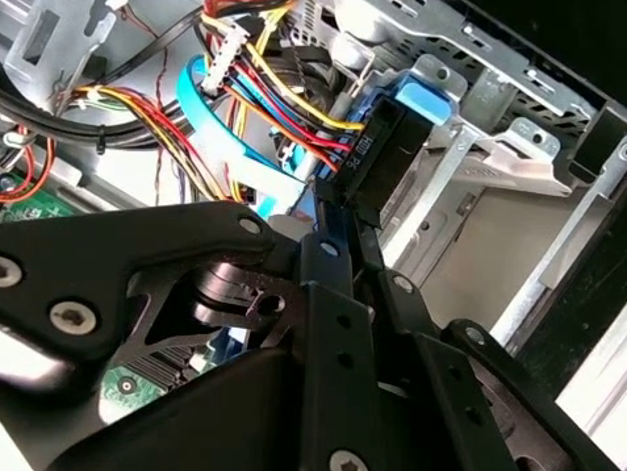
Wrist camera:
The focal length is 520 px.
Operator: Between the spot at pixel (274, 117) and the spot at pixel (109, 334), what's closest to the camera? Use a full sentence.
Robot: Comparing the spot at pixel (274, 117) and the spot at pixel (109, 334), the smaller distance from the camera belongs to the spot at pixel (109, 334).
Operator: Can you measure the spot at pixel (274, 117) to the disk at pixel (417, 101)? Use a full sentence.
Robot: As the crow flies, the spot at pixel (274, 117) to the disk at pixel (417, 101) is 4.3cm.
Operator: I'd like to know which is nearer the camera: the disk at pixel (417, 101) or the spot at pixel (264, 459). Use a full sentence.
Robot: Comparing the disk at pixel (417, 101) and the spot at pixel (264, 459), the smaller distance from the camera belongs to the spot at pixel (264, 459).
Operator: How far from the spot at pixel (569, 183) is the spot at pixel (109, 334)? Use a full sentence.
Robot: The 3D distance between the spot at pixel (109, 334) and the spot at pixel (569, 183) comes to 15.1cm.
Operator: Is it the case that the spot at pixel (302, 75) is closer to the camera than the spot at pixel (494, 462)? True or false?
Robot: False.
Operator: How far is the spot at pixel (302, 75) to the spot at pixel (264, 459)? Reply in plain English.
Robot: Straight-line distance, the spot at pixel (302, 75) to the spot at pixel (264, 459): 20.7cm.
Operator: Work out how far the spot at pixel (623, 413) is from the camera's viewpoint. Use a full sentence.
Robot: By my estimate, the spot at pixel (623, 413) is 35.1cm from the camera.
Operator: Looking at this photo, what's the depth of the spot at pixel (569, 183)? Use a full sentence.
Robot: The distance from the camera to the spot at pixel (569, 183) is 16.9cm.
